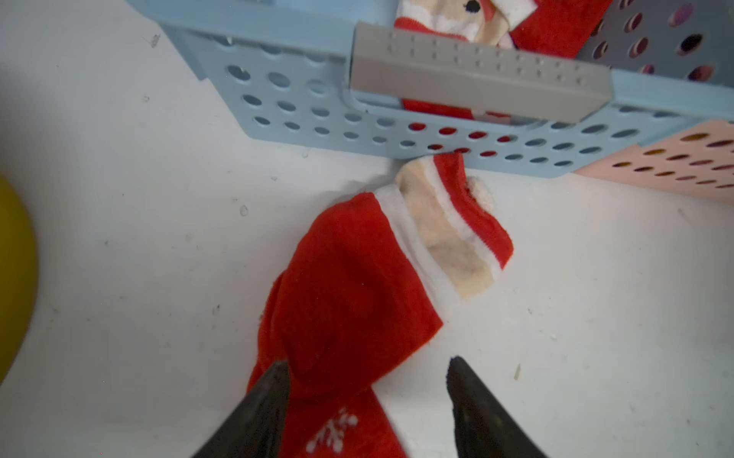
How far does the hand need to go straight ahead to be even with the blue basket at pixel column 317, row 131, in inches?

2.9 in or so.

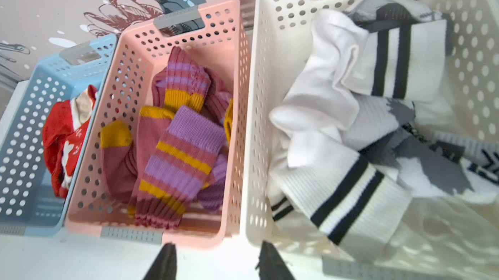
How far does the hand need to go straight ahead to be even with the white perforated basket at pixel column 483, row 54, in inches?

5.6 in or so.

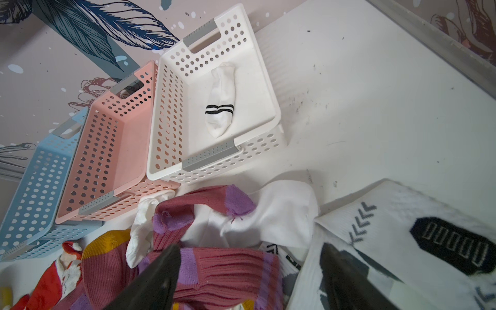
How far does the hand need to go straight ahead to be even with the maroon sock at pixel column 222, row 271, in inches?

2.3 in or so.

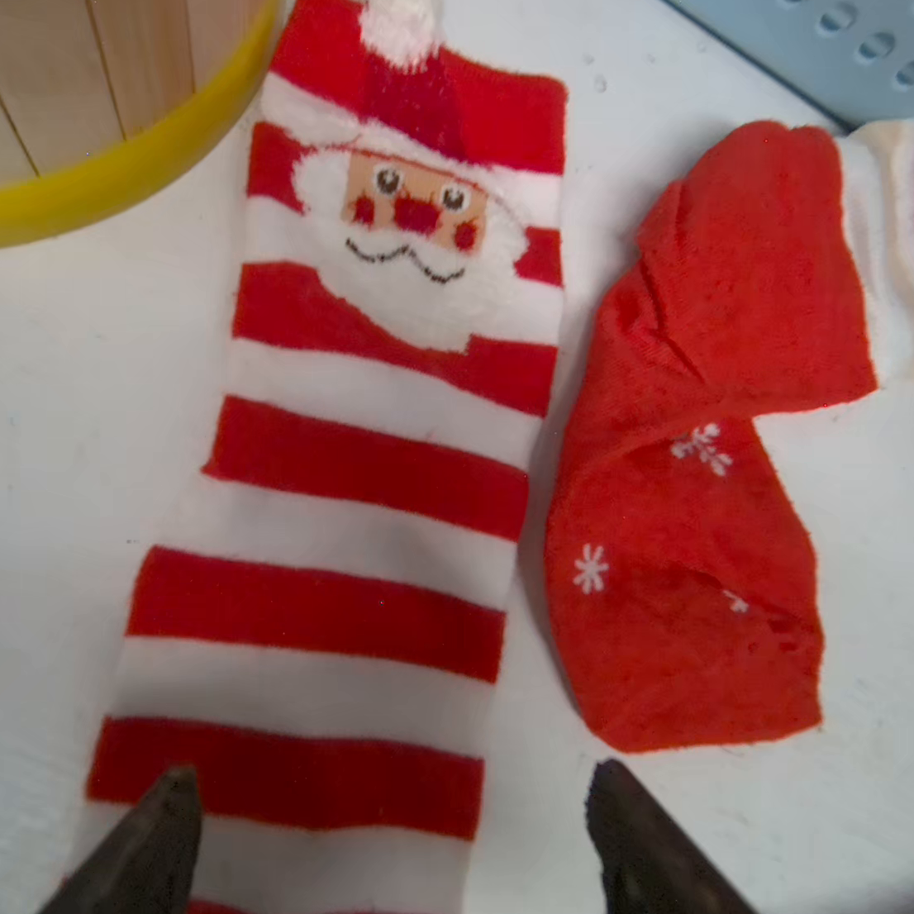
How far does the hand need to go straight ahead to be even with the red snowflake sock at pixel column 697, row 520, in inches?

2.2 in or so.

